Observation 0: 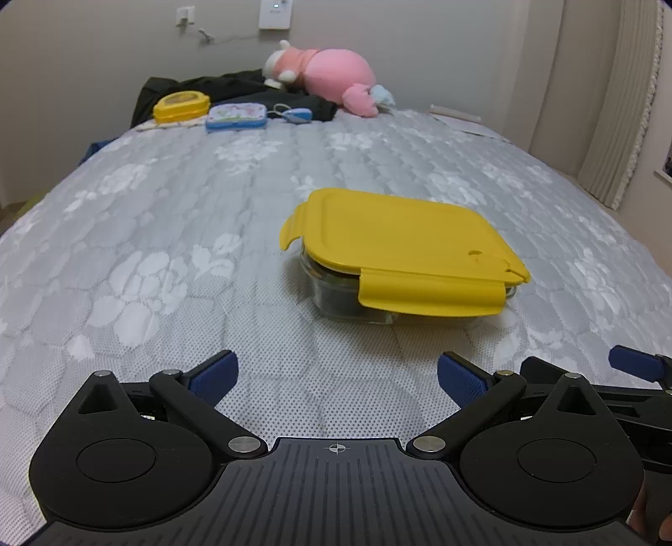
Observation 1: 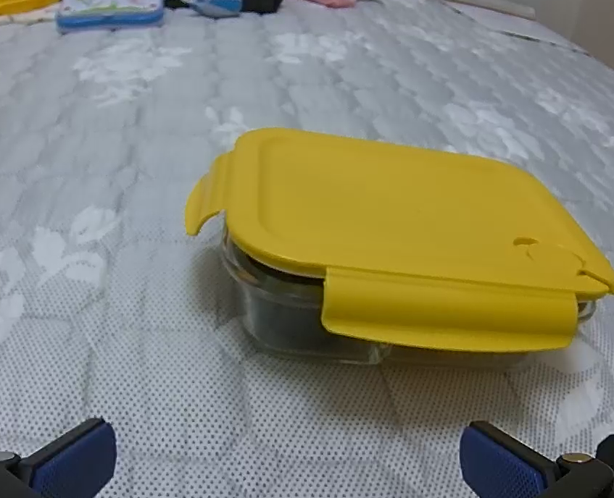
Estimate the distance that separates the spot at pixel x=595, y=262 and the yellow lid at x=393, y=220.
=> 108 mm
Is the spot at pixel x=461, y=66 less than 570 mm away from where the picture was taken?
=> no
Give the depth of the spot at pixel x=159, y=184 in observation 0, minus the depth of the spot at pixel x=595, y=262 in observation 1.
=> 176 mm
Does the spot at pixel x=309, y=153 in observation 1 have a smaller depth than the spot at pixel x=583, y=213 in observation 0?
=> yes
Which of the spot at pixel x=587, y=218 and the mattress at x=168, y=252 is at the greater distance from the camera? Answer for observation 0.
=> the spot at pixel x=587, y=218
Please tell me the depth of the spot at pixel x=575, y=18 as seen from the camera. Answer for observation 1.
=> 1380 mm
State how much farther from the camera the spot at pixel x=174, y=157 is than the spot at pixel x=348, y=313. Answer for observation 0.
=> 261 mm
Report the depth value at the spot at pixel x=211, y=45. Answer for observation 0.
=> 993 mm
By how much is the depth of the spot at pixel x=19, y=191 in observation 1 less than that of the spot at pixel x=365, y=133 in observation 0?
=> 424 mm
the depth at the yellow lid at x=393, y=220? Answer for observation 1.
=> 255 mm
